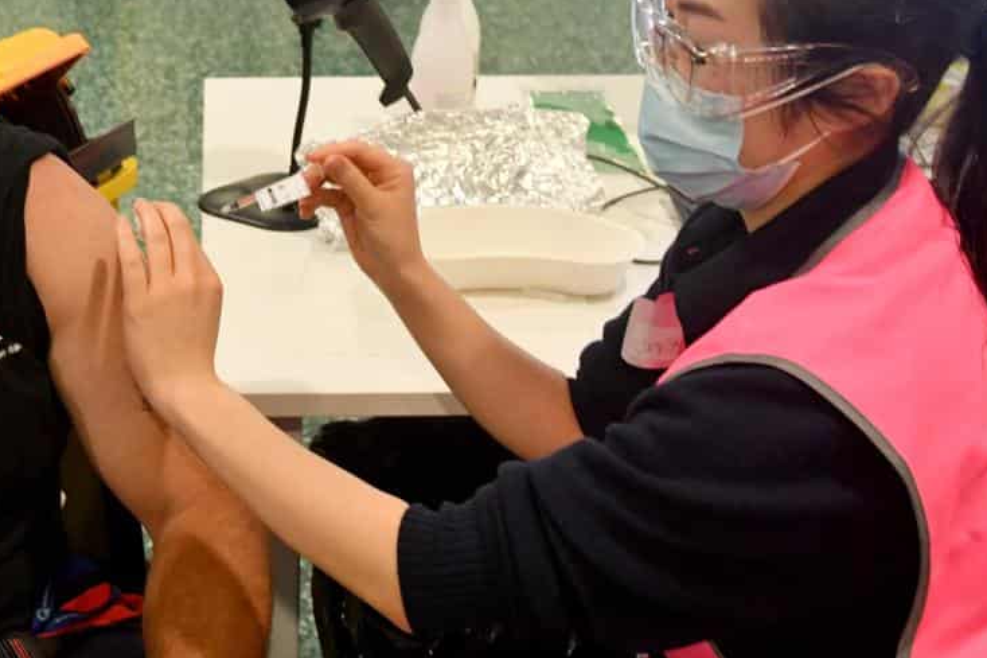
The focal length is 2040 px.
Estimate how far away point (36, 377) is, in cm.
158.0
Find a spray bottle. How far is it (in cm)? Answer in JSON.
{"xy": [447, 30], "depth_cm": 201.6}
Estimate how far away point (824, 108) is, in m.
1.40
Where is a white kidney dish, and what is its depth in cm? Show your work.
Location: (527, 249)
Edge pixels: (422, 238), (632, 257)
Span in the image = sqrt((632 - 422)^2 + (257 - 238)^2) = 211 px
True span ≈ 18.2 cm
Depth = focal length * true span / span in the image = 2040 * 18.2 / 211 = 176.0 cm
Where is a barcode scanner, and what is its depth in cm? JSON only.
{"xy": [348, 10], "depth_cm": 190.3}
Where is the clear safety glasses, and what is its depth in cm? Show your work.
Location: (736, 65)
Edge pixels: (636, 47), (908, 85)
Span in the image = sqrt((908 - 636)^2 + (85 - 47)^2) = 275 px
True span ≈ 19.4 cm
Depth = focal length * true span / span in the image = 2040 * 19.4 / 275 = 143.9 cm
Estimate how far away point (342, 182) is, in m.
1.65
